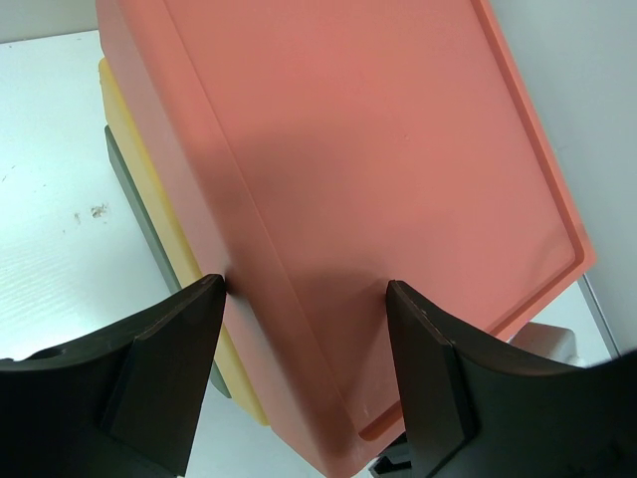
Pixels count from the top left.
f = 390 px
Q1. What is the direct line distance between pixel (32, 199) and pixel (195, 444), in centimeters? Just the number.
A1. 22.3

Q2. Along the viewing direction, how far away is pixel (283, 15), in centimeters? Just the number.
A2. 14.3

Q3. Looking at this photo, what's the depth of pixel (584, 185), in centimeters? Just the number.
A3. 58.9

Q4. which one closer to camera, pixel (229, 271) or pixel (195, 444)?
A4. pixel (229, 271)

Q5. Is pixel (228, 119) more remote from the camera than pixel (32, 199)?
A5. no

